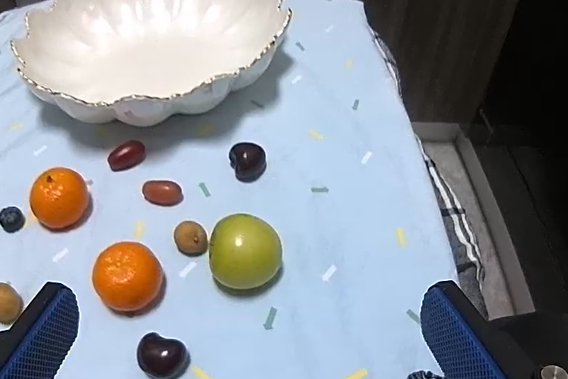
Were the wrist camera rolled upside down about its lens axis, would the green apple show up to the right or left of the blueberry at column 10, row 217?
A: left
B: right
A
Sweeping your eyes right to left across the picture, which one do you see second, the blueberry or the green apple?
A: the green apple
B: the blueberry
B
